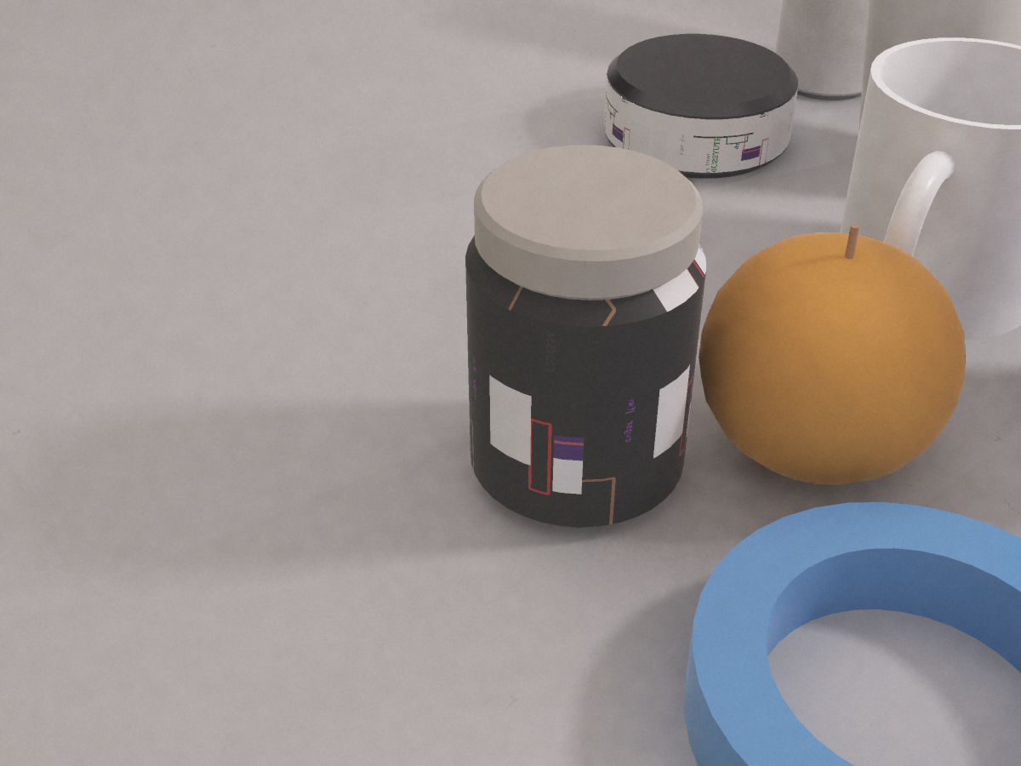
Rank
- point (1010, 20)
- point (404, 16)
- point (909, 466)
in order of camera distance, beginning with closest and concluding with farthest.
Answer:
point (909, 466) < point (1010, 20) < point (404, 16)

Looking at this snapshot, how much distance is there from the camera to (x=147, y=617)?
0.341 metres

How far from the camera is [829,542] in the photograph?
331 mm

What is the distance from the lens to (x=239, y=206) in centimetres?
52.2

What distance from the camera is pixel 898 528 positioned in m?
0.335

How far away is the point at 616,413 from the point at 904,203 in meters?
0.129

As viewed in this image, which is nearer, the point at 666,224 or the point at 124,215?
the point at 666,224

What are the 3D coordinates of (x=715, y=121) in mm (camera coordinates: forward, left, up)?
(520, -87, 110)

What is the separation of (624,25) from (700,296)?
385 mm

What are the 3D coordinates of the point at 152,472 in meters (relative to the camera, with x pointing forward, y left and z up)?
(0.388, 0.113, -0.028)

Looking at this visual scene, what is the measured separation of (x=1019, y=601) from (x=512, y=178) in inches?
6.83

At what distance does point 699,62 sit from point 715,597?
0.313m

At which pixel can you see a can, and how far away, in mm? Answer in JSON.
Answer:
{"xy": [701, 103], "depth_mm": 521}

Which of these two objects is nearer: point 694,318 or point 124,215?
point 694,318

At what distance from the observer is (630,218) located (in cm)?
32.1

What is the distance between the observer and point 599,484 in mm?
351

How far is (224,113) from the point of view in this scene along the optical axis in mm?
592

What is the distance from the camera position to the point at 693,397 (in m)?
0.419
